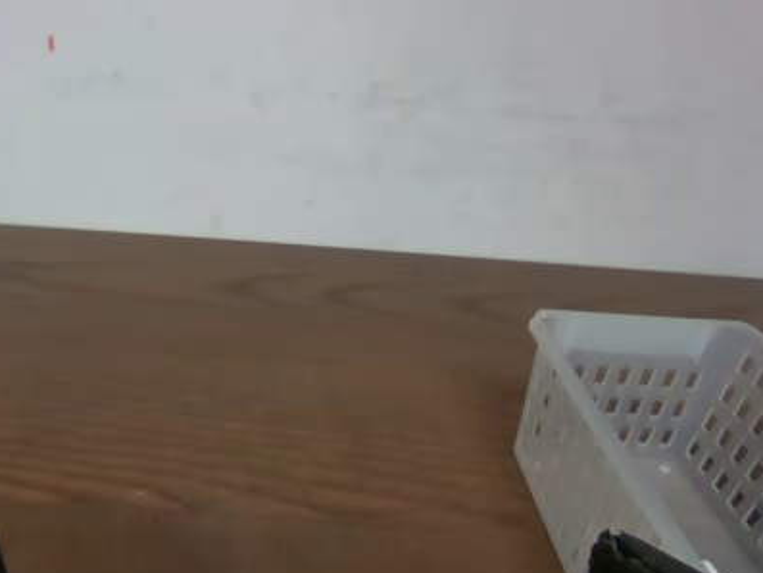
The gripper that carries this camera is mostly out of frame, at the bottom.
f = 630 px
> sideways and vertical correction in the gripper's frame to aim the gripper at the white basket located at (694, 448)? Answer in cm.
It's 23.6cm right and 14.1cm down in the gripper's frame.
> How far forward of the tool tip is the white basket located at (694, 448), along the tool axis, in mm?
Roughly 229mm.
